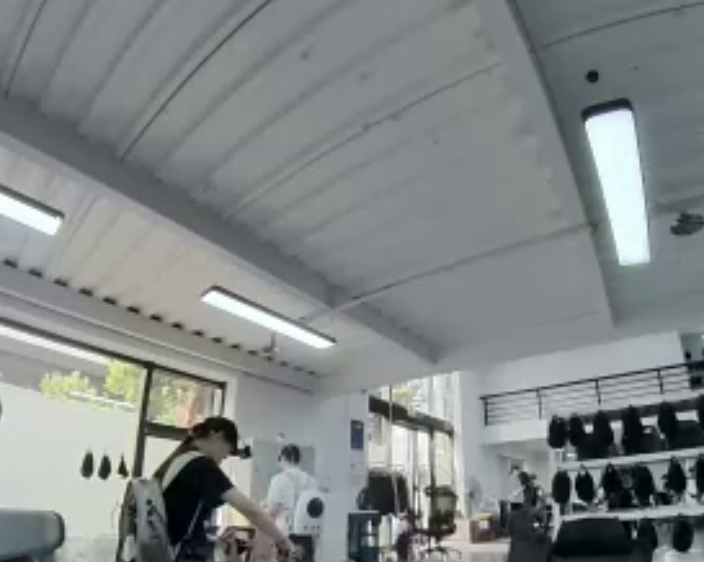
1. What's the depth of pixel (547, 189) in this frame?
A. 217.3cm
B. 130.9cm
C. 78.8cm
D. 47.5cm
A
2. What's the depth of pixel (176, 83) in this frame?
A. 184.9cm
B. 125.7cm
A
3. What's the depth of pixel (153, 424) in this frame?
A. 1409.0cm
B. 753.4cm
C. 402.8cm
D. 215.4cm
C
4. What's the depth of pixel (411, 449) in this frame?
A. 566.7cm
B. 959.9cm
A
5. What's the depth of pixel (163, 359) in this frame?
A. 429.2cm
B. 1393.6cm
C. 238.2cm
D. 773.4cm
A
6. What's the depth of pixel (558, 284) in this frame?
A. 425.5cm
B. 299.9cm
B
